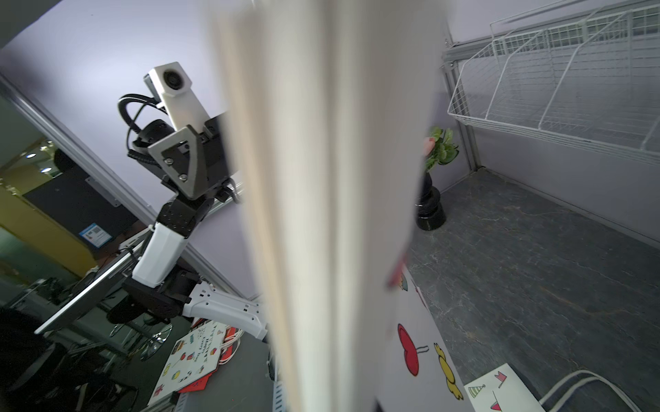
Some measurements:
Query: Please identify which of the spot at 442,283 and the black vase @ 430,210 is nearest the camera.
Result: Weighing the spot at 442,283 against the black vase @ 430,210 for camera distance, the nearer is the spot at 442,283.
Query: Estimate depth: the spot at 197,313.
Result: The spot at 197,313 is at a depth of 48.1 cm.
Query: Distance to the spot at 78,228 exceeds distance to the spot at 260,384 by how much?
Result: The depth of the spot at 78,228 minus the depth of the spot at 260,384 comes out to 10.6 cm.
Query: I want to know how far the spot at 192,307 is from the camera.
Result: The spot at 192,307 has a depth from the camera of 47.3 cm.
